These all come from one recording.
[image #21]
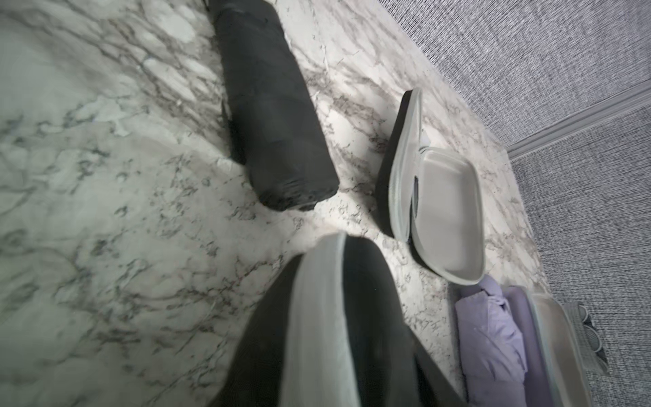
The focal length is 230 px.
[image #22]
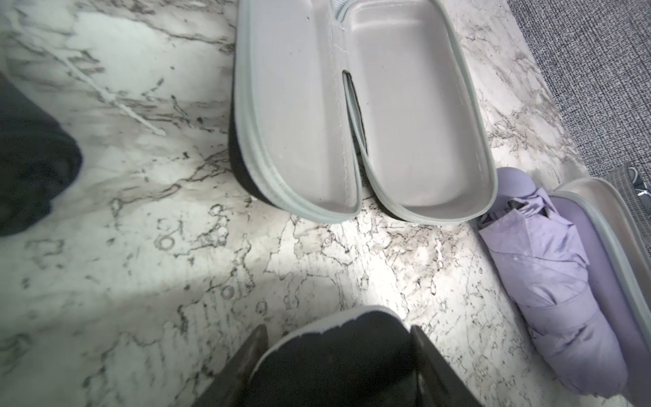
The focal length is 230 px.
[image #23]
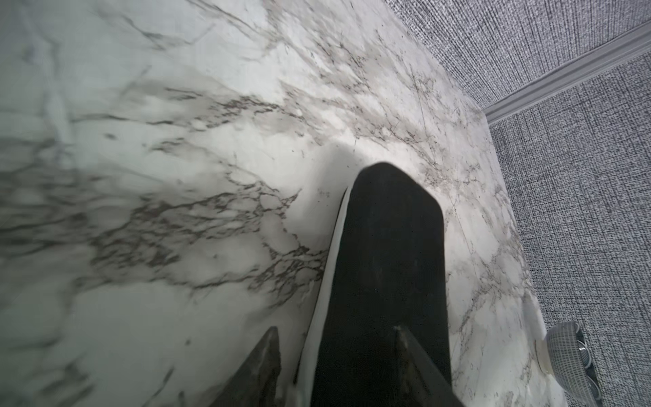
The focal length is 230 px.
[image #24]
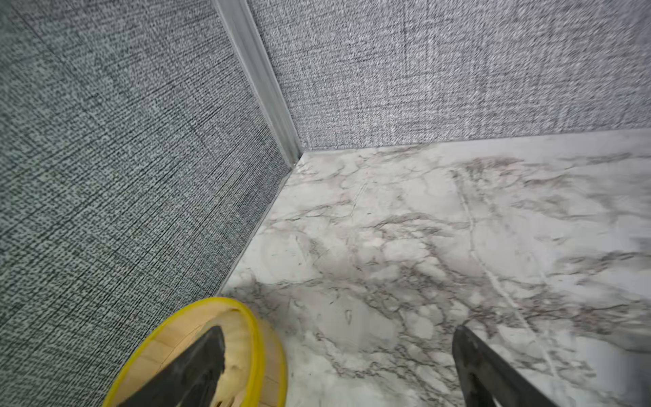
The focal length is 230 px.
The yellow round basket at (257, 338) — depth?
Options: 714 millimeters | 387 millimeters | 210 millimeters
210 millimeters
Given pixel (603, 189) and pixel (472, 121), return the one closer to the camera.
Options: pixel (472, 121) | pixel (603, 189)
pixel (603, 189)
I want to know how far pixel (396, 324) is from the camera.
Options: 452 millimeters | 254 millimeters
254 millimeters
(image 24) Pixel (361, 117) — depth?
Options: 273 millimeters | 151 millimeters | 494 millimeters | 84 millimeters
494 millimeters
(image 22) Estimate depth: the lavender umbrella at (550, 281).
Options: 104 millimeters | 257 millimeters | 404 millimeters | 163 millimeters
163 millimeters
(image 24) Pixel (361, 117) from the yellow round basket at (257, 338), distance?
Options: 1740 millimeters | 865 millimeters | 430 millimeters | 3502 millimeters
430 millimeters
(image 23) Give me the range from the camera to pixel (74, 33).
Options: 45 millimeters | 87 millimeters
87 millimeters
